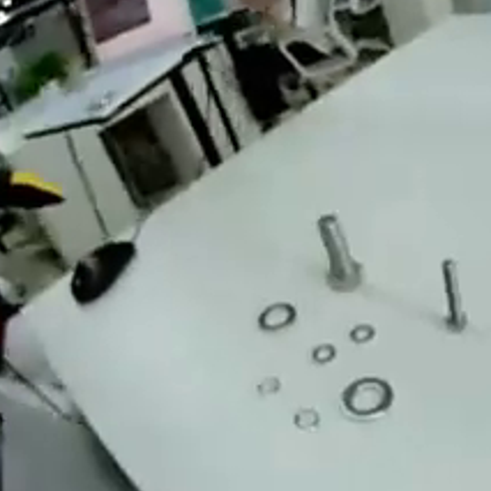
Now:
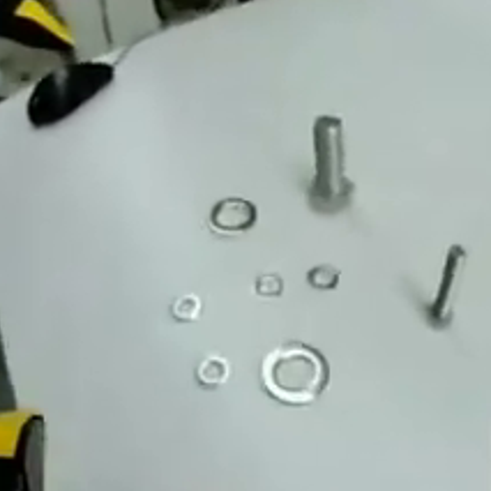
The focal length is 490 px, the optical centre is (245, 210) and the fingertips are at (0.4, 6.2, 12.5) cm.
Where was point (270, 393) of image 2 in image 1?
[353, 418]
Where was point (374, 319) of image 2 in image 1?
[410, 345]
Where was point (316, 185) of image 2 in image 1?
[333, 271]
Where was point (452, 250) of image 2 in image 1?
[446, 263]
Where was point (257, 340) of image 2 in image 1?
[329, 389]
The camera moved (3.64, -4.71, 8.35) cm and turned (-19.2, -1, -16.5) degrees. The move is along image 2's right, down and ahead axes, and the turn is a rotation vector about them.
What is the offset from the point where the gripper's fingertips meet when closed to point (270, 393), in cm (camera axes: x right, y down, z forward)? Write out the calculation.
In image 1: (353, 418)
Lens distortion: too large to triangulate
Estimated depth ≈ 24.4 cm
Right of the camera ≈ 1.3 cm
Down from the camera ≈ 9.6 cm
From the fingertips = (right, down, depth) − fingertips = (1.3, 9.6, 24.4) − (0.4, 6.2, 12.5) = (0.9, 3.4, 11.9) cm
If I closed now, would that point be between the fingertips? no
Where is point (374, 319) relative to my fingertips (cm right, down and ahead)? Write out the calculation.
In image 1: (410, 345)
Lens distortion: too large to triangulate
Estimated depth ≈ 26.6 cm
Right of the camera ≈ 7.3 cm
Down from the camera ≈ 6.2 cm
From the fingertips = (right, down, depth) − fingertips = (7.3, 6.2, 26.6) − (0.4, 6.2, 12.5) = (6.9, 0.0, 14.1) cm
If I closed now, would that point be between the fingertips? no
